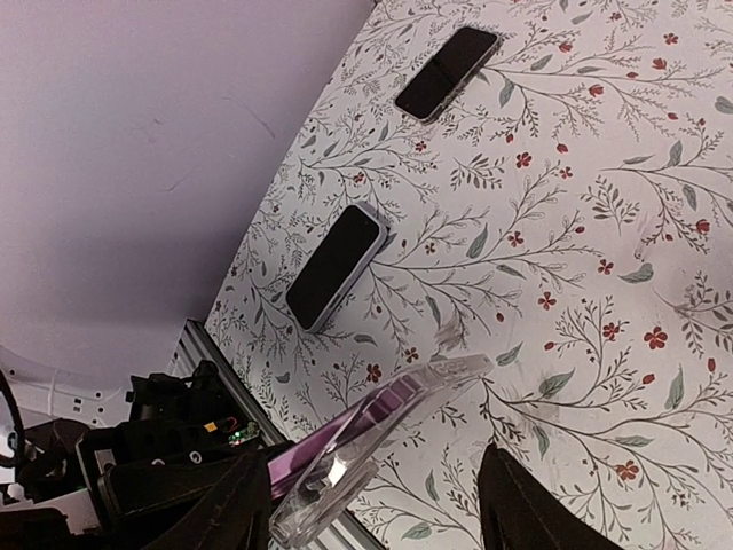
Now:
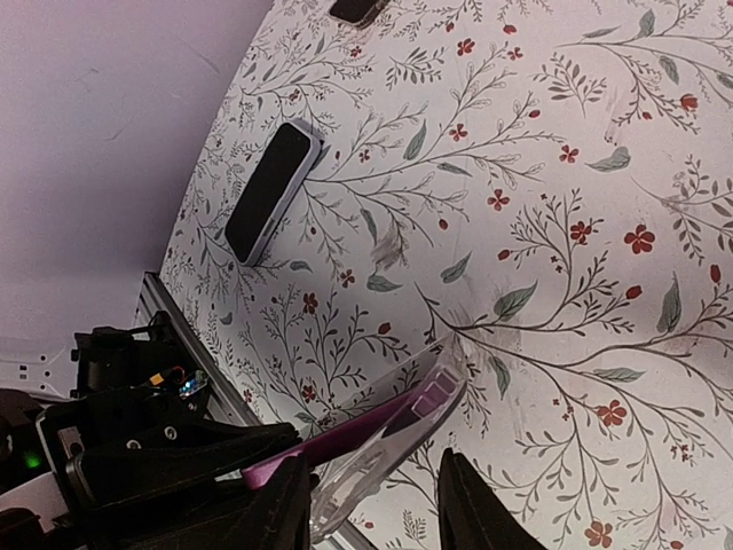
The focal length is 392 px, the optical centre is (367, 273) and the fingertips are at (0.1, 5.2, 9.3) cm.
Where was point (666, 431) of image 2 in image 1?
[669, 484]
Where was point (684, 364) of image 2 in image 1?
[684, 433]
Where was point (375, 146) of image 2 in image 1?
[440, 240]
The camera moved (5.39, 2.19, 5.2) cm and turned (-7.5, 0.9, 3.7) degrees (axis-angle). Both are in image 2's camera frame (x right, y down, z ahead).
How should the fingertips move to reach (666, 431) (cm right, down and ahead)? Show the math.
Same point in image 1: (669, 484)
Lens distortion: too large to triangulate
Estimated depth ≈ 15.2 cm
Right of the camera ≈ 15.7 cm
Down from the camera ≈ 8.3 cm
Offset = (right, down, depth) - fingertips = (15.7, 8.3, 15.2) - (0.1, 5.2, 9.3) = (15.6, 3.1, 5.9) cm
Is that point where the fingertips would close? no
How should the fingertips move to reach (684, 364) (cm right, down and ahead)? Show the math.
Same point in image 1: (684, 433)
Lens distortion: too large to triangulate
Estimated depth ≈ 15.3 cm
Right of the camera ≈ 16.4 cm
Down from the camera ≈ 4.8 cm
Offset = (right, down, depth) - fingertips = (16.4, 4.8, 15.3) - (0.1, 5.2, 9.3) = (16.3, -0.4, 6.0) cm
Is that point where the fingertips would close? no
